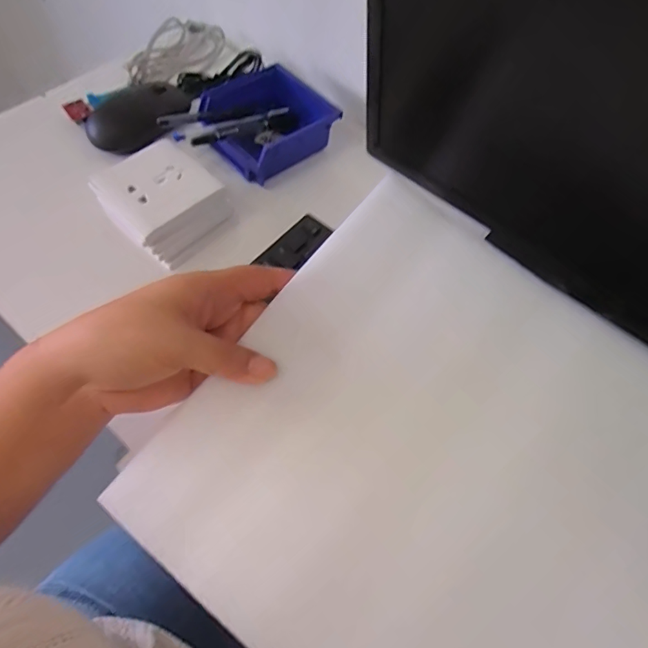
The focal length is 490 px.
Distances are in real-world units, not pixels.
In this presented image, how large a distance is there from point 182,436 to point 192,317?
0.065m

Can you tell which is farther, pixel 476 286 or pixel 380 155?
pixel 380 155

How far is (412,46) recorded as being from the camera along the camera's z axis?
398mm

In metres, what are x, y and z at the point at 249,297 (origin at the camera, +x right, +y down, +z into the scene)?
(-0.045, -0.016, 0.296)

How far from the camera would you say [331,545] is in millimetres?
257

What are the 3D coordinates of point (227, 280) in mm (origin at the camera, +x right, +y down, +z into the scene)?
(-55, -25, 280)

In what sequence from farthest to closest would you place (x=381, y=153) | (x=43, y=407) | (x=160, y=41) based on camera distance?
1. (x=160, y=41)
2. (x=381, y=153)
3. (x=43, y=407)

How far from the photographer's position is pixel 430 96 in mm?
429

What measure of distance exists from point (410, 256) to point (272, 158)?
0.780 ft

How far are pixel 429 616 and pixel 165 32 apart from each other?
68.1 cm

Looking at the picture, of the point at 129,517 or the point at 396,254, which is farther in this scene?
the point at 396,254

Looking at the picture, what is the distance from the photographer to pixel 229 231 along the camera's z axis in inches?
18.57

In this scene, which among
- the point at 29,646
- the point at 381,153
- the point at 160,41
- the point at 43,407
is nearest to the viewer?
the point at 29,646

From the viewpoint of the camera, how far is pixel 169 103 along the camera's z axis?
530 millimetres

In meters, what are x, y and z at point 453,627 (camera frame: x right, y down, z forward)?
(0.065, 0.153, 0.246)

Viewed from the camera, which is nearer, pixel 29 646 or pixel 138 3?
pixel 29 646

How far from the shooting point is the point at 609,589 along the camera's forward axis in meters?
0.245

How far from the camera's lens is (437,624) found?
0.247 meters

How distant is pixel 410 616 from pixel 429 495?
5.9cm

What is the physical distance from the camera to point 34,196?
611mm

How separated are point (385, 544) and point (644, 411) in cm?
16.5

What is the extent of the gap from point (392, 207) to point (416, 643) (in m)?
0.244

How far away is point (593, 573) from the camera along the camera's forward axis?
24.8cm
